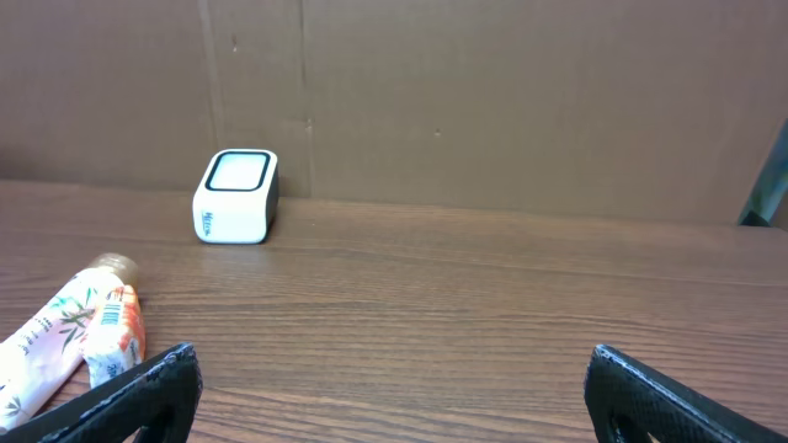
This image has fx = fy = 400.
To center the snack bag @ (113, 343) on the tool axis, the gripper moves 0.196 m to the left and 0.125 m down.
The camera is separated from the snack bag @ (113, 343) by 0.279 m.
